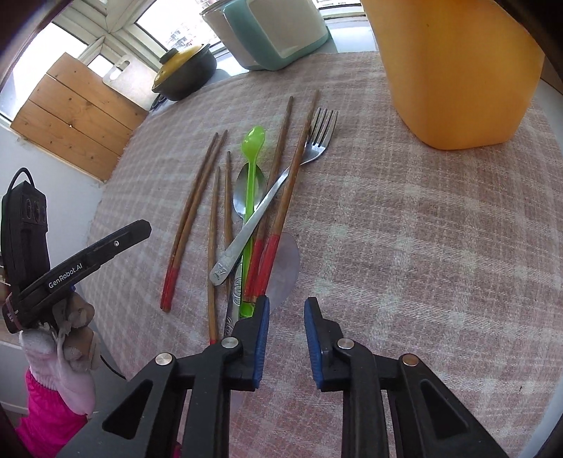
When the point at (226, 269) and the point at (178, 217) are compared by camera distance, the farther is the point at (178, 217).
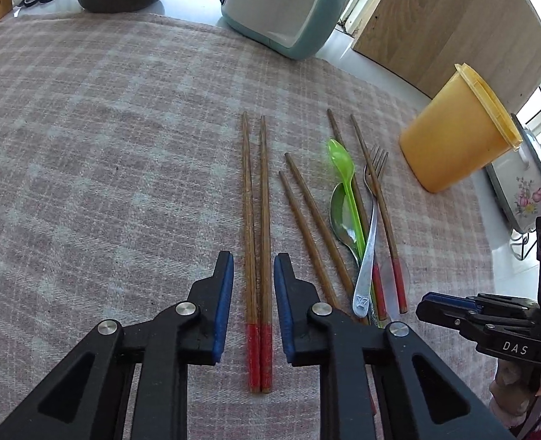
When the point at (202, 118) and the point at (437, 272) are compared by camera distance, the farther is the point at (437, 272).
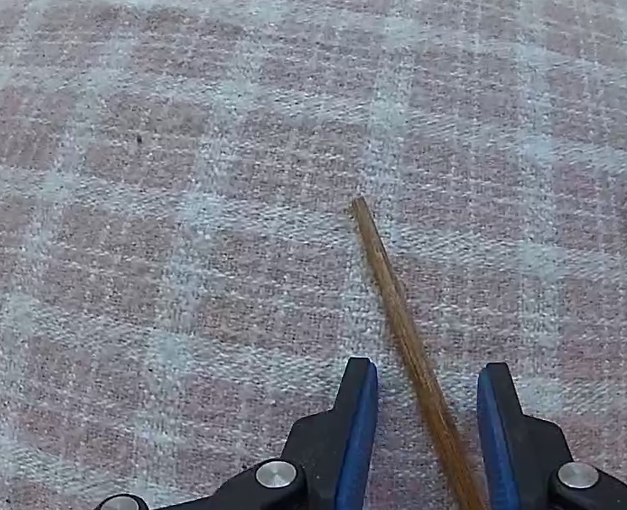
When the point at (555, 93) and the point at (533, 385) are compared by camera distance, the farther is the point at (555, 93).
